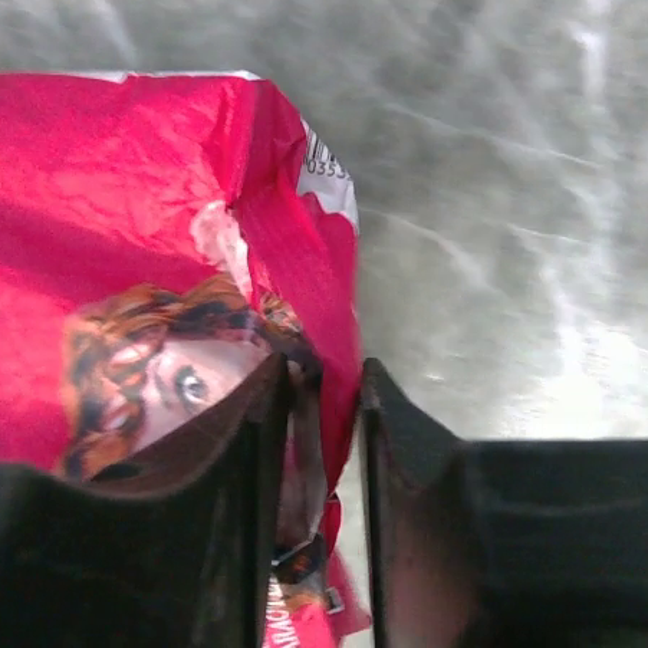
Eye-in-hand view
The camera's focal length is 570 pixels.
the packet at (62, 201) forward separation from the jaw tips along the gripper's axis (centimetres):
4
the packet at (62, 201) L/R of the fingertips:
left
